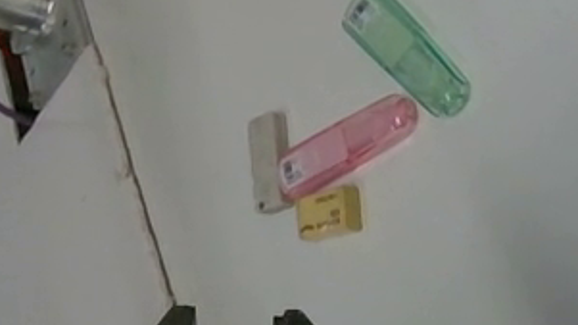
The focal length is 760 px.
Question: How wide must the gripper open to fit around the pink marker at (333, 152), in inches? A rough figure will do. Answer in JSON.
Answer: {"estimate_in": 1}

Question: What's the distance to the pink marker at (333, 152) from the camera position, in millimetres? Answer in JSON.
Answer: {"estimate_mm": 383}

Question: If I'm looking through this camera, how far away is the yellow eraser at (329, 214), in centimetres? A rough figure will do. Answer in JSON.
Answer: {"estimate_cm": 38}

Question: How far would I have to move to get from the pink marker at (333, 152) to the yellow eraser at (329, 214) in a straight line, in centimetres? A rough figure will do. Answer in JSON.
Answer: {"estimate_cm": 3}

